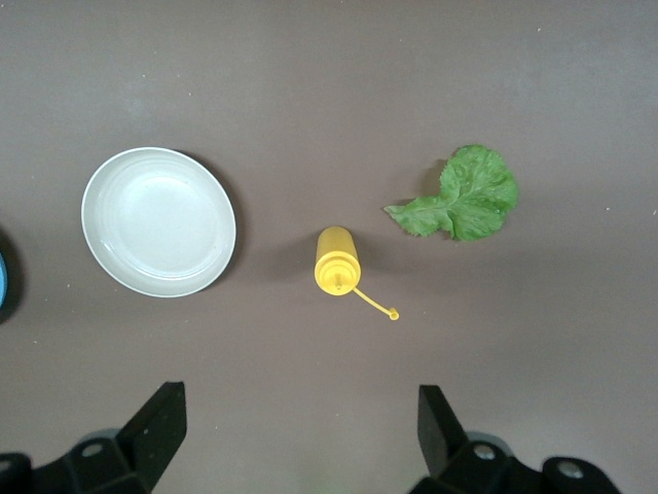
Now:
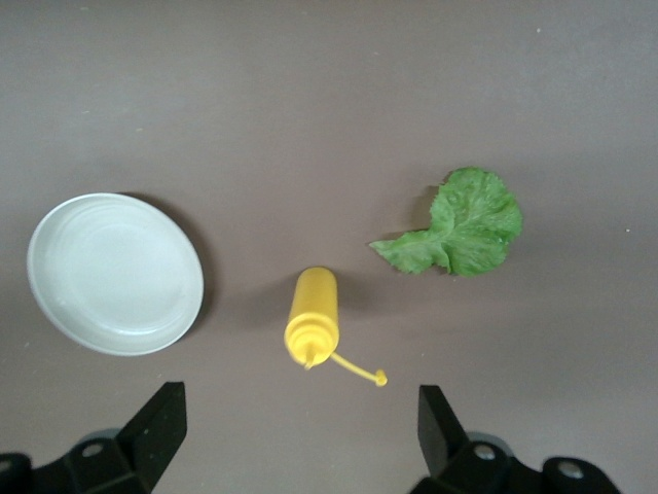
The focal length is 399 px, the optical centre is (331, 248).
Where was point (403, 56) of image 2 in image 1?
[423, 44]
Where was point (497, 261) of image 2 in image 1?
[494, 227]
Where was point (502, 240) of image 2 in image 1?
[499, 211]
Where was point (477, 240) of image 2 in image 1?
[478, 209]
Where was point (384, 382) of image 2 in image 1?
[396, 317]
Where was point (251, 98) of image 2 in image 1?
[290, 72]
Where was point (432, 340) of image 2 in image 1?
[433, 299]
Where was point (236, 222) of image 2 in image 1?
[269, 182]
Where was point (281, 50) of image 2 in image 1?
[319, 33]
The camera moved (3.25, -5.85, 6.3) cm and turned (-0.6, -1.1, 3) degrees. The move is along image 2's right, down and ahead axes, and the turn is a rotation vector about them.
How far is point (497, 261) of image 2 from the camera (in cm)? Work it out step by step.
In image 1: (494, 227)
Lens distortion: small
Without the rotation = (494, 227) rotated by (0.6, 1.1, -3) degrees = (502, 214)
Disparity in y = 214 - 261 = -47 px
Pixels from centre = 214 - 248 = -34 px
Depth = (focal length * move down - pixels from centre * move ahead) / disparity = (399 * (-5.85) - (-34) * 6.3) / (-47) = (-2334.15 - (-214.2)) / (-47) = -2119.95 / (-47) = 45.1 cm
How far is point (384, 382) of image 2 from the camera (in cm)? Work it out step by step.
In image 1: (396, 317)
Lens distortion: small
Without the rotation = (396, 317) rotated by (0.6, 1.1, -3) degrees = (407, 309)
Disparity in y = 309 - 382 = -73 px
Pixels from centre = 309 - 248 = 61 px
Depth = (focal length * move down - pixels from centre * move ahead) / disparity = (399 * (-5.85) - 61 * 6.3) / (-73) = (-2334.15 - 384.3) / (-73) = -2718.45 / (-73) = 37.2 cm
